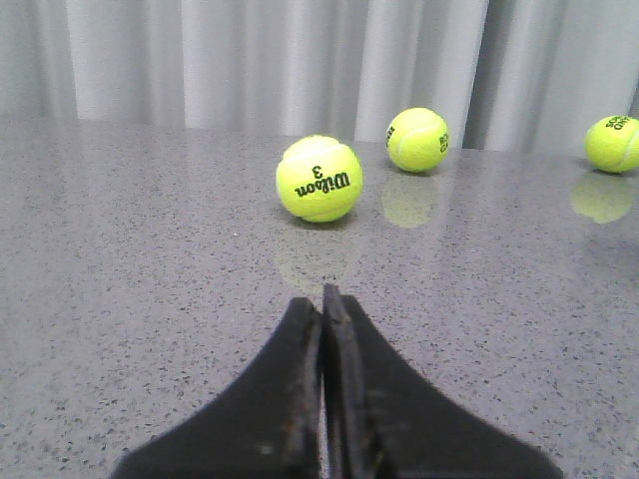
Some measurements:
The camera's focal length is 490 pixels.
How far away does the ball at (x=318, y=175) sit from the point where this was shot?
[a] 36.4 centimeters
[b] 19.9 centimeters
[a] 36.4 centimeters
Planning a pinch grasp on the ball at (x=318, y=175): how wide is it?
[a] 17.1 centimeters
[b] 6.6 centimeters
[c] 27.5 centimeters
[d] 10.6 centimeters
[b] 6.6 centimeters
